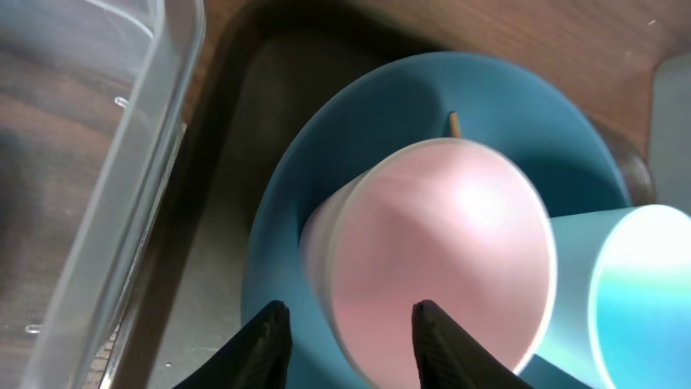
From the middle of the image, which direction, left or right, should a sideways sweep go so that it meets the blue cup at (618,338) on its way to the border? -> right
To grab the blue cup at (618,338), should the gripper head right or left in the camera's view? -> right
